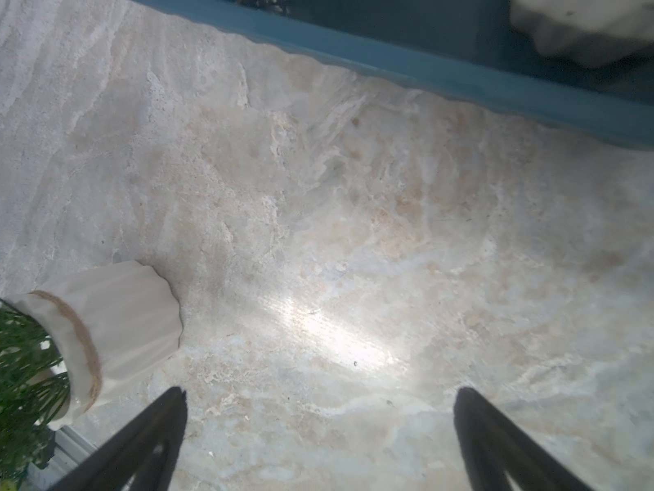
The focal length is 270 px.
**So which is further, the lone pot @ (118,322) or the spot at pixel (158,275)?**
The spot at pixel (158,275), it's more distant.

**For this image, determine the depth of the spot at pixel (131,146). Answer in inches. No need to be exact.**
8in or so.

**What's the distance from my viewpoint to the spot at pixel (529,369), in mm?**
155mm from the camera.

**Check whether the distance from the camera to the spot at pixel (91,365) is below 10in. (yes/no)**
Yes.

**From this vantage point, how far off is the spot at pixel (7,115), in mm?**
It's 241mm away.

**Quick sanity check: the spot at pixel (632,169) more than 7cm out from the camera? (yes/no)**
Yes.

